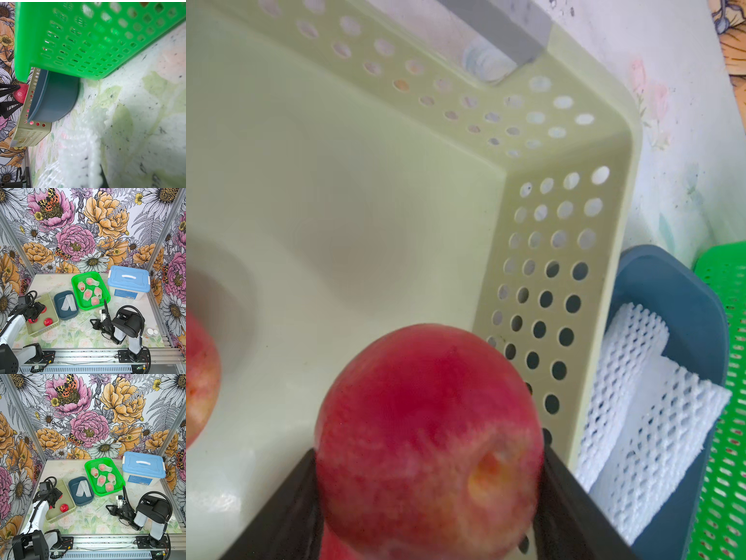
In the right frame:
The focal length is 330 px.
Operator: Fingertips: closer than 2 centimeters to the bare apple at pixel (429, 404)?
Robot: no
